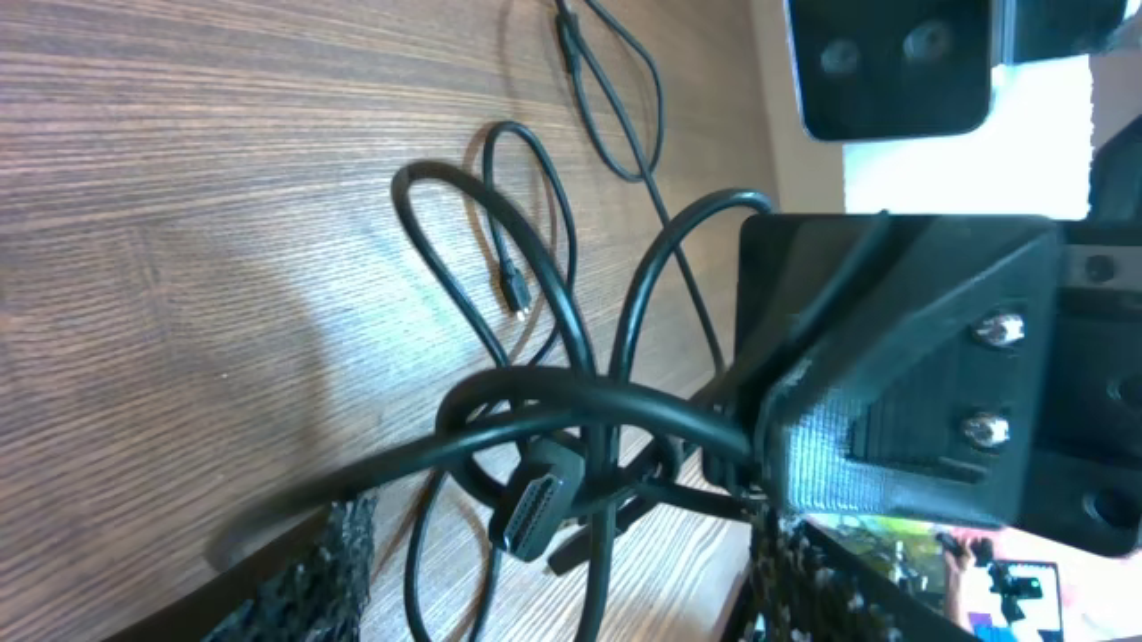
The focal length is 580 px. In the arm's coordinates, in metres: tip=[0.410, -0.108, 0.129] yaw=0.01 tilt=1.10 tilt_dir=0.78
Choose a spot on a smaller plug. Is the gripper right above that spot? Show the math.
Smaller plug: pixel (513, 286)
Where the gripper would land: (513, 521)
Error right in the picture ≈ 0.152 m
Error up in the picture ≈ 0.099 m
Picture right, in the arm's axes = (cos(yaw), sin(yaw)) = (cos(0.01), sin(0.01)) = (1.000, 0.010)
Picture up, in the arm's axes = (-sin(yaw), cos(yaw)) = (-0.010, 1.000)
Move = error right × picture right + error up × picture up = 0.152 × (1.000, 0.010) + 0.099 × (-0.010, 1.000) = (0.151, 0.101) m
Target = tip + move = (0.410, -0.108) + (0.151, 0.101) = (0.561, -0.007) m
Length of the move = √(0.151² + 0.101²) = 0.182 m
Lined up (within 0.02 m)? 0.182 ≥ 0.02, so no
